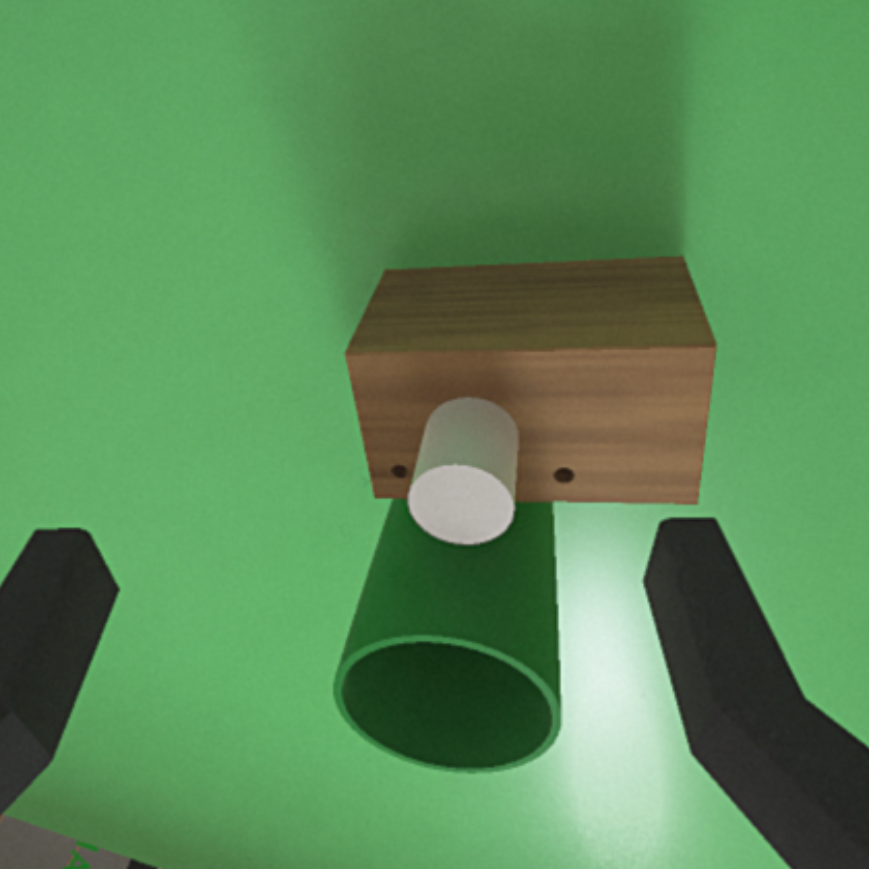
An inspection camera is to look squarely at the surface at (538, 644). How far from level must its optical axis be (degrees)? 1 deg.
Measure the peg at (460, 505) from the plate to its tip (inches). 0.9 inches.
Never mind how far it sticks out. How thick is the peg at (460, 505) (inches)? 0.8 inches.
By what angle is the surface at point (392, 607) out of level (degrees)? 89 deg.
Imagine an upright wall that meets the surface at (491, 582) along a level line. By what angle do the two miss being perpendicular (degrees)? 89 deg.
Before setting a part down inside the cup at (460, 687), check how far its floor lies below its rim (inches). 3.0 inches.
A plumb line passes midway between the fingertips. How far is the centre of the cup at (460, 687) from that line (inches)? 3.0 inches.
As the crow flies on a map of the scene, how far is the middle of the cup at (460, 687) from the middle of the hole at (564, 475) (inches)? 2.1 inches.
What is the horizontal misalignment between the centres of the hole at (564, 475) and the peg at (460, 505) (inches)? 0.9 inches.
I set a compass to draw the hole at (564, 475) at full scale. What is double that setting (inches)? 0.2 inches.
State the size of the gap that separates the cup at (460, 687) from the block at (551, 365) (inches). 0.3 inches.
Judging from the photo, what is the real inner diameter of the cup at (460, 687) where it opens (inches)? 2.0 inches.
